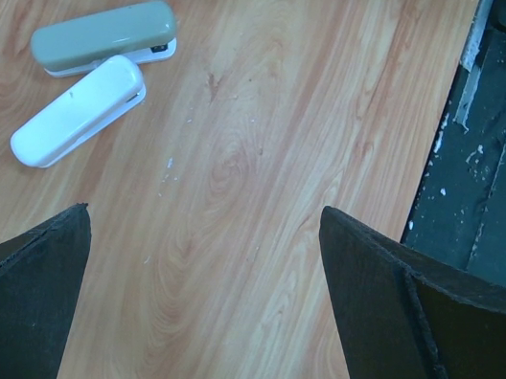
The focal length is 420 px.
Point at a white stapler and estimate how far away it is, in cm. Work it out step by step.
Pixel: (78, 111)
Endpoints: (16, 157), (139, 70)
Apparent size = sqrt((139 - 16)^2 + (157 - 70)^2) = 151 px
Physical size: about 10.5 cm
Depth = focal length * physical size / apparent size = 420 * 10.5 / 151 = 29.2 cm
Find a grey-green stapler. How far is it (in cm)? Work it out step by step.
Pixel: (103, 35)
Endpoints: (34, 56), (175, 26)
Apparent size = sqrt((175 - 34)^2 + (56 - 26)^2) = 144 px
Physical size: about 10.2 cm
Depth = focal length * physical size / apparent size = 420 * 10.2 / 144 = 29.8 cm
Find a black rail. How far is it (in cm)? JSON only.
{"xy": [503, 124], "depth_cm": 38.1}
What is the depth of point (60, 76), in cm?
32.5
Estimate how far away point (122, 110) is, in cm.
32.7
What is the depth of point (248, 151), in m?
0.348
